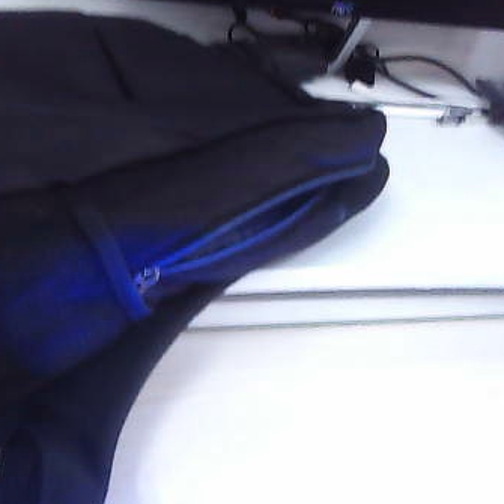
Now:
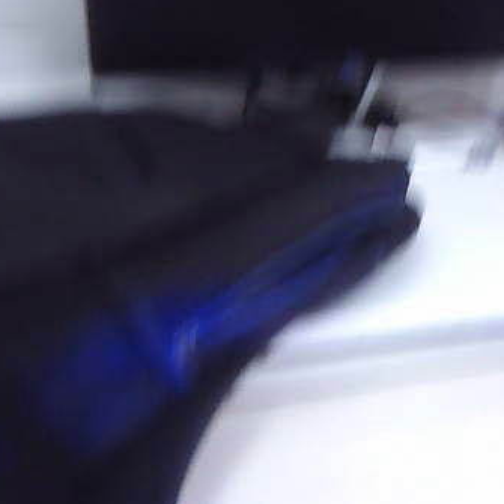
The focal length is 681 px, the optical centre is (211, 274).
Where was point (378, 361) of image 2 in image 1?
[327, 311]
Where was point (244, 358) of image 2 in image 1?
[203, 297]
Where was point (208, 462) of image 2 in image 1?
[157, 390]
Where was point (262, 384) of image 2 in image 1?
[216, 321]
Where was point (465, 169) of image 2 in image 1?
[435, 130]
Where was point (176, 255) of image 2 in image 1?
[149, 190]
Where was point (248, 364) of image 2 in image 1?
[206, 303]
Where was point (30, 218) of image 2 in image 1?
[5, 135]
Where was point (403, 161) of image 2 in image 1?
[381, 116]
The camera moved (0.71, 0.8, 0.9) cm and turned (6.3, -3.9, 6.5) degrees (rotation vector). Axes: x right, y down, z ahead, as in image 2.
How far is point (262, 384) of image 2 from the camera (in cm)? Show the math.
Match in image 1: (216, 321)
Lens distortion: small
Corrected for the turn = (216, 321) rotated by (-6.3, 3.9, -6.5) degrees = (272, 394)
Parallax in x = 272 - 262 = 10 px
Pixels from centre = 272 - 211 = 61 px
Depth = (focal length × move right - pixels from centre × move ahead) / parallax = (681 × 0.71 - 61 × 0.9) / 10 = (483.51 - 54.9) / 10 = 428.61 / 10 = 42.9 cm
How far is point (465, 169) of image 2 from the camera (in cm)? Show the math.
Match in image 1: (435, 130)
Lens distortion: small
Corrected for the turn = (435, 130) rotated by (-6.3, 3.9, -6.5) degrees = (469, 177)
Parallax in y = 177 - 169 = 8 px, too small to triangulate
Depth ≈ 69.2 cm
